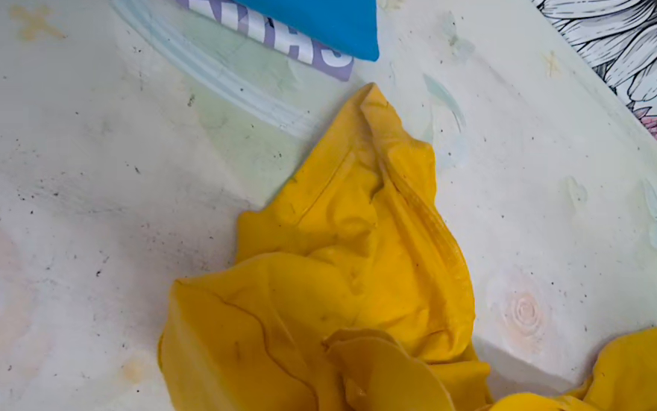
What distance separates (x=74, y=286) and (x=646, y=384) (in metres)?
0.473

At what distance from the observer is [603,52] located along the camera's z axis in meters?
0.590

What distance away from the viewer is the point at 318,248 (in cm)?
31.3

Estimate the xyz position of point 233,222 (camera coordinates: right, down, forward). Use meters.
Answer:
(-0.053, 0.011, 0.302)

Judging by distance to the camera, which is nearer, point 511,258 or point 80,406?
point 80,406

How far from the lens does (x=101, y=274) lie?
0.261 metres

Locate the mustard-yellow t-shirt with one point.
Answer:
(332, 362)

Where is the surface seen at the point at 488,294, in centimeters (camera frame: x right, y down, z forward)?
(13.1, 6.8, 39.2)

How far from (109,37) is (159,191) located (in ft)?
0.271

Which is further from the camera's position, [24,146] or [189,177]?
[189,177]

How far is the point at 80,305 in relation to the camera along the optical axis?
0.830 ft

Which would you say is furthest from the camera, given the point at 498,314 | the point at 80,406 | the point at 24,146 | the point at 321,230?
the point at 498,314

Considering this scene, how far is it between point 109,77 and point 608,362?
17.64 inches

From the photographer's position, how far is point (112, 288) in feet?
0.857

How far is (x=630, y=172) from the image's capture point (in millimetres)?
563

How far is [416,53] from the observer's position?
0.423m

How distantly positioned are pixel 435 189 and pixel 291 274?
0.141 meters

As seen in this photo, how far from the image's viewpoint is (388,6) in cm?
42.0
